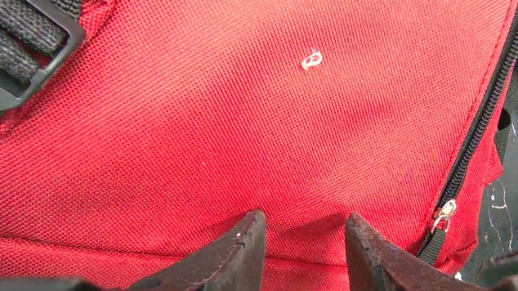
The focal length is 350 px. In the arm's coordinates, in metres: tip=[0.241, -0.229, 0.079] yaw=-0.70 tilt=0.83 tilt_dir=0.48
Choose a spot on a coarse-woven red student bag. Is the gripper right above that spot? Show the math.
Coarse-woven red student bag: at (292, 97)
Spot straight below the gripper: (302, 218)
Offset right in the picture ≈ -0.009 m
Offset up in the picture ≈ 0.048 m
Picture right, in the arm's axes = (cos(yaw), sin(yaw)) = (cos(-0.70), sin(-0.70)) = (0.765, -0.644)
Picture up, in the arm's axes = (-sin(yaw), cos(yaw)) = (0.644, 0.765)
Move = offset right · picture right + offset up · picture up = -0.009 · (0.765, -0.644) + 0.048 · (0.644, 0.765) = (0.024, 0.043) m
New position = tip + move = (0.241, -0.229) + (0.024, 0.043) = (0.265, -0.186) m
Length of the move = √(0.024² + 0.043²) = 0.049 m
Lined up (within 0.02 m)? 0.049 ≥ 0.02, so no
